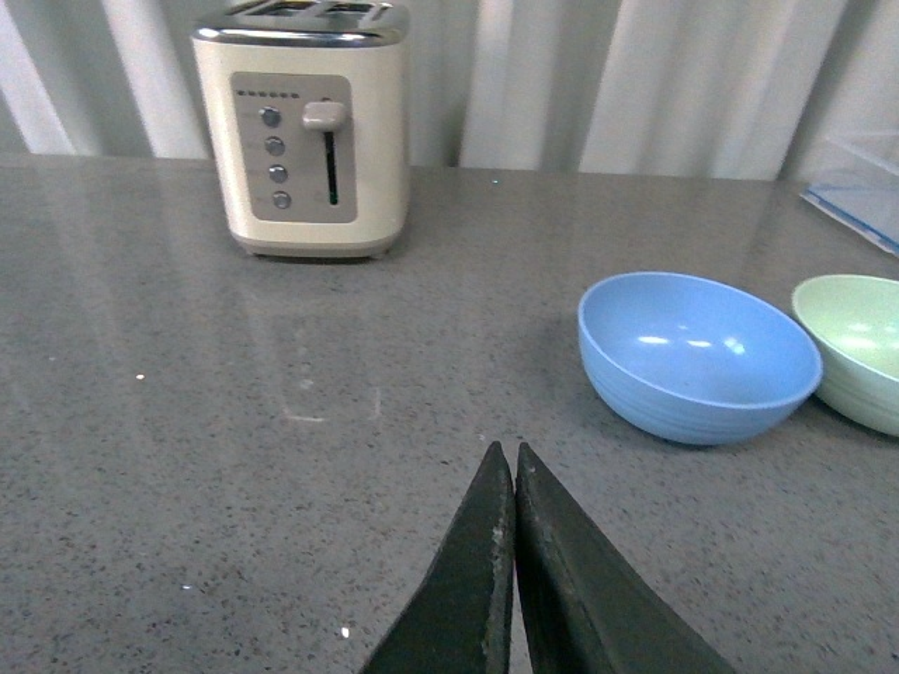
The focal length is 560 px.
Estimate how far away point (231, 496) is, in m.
0.280
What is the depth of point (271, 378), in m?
0.357
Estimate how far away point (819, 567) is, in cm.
26.0
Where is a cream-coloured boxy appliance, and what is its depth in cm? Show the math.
Pixel: (304, 83)
Endpoints: (211, 128), (406, 128)
Size in pixels = 406 - 211 = 195 px
Physical size: about 14.7 cm
Depth = focal length * physical size / size in pixels = 560 * 14.7 / 195 = 42.2 cm
